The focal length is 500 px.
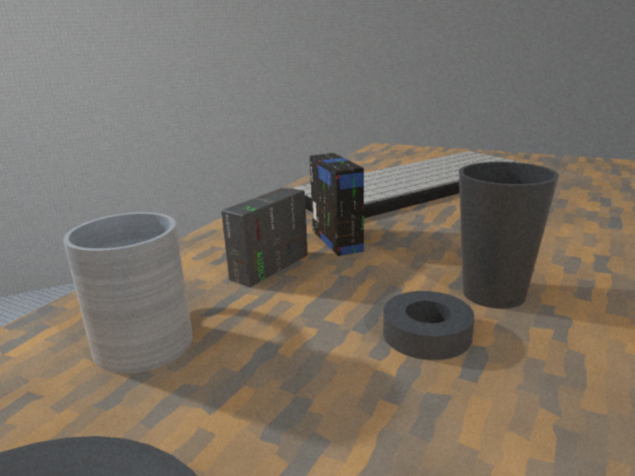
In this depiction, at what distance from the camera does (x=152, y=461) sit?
0.24m

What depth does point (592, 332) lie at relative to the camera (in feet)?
1.19

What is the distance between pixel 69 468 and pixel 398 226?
0.41 metres

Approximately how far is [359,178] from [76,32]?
2.23 meters

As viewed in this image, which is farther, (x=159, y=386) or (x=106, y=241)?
(x=106, y=241)

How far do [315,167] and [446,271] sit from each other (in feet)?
0.56

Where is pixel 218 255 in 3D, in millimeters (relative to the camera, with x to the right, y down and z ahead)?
(-101, 18, 514)

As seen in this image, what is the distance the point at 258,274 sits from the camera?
0.45m

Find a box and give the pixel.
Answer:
(265, 234)

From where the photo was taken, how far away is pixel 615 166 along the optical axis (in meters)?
0.78

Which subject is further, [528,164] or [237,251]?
[237,251]

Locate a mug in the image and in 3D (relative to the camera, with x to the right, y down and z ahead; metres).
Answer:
(130, 290), at (-0.117, 0.033, 0.315)

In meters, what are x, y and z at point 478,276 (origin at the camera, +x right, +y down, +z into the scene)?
(0.126, 0.030, 0.393)

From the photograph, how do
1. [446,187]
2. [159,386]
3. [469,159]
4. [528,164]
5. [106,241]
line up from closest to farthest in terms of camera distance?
[159,386], [106,241], [528,164], [446,187], [469,159]

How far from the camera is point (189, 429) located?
0.28m

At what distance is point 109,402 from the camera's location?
1.012ft

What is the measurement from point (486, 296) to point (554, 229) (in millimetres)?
204

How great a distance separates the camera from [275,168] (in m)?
2.81

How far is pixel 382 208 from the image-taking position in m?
0.61
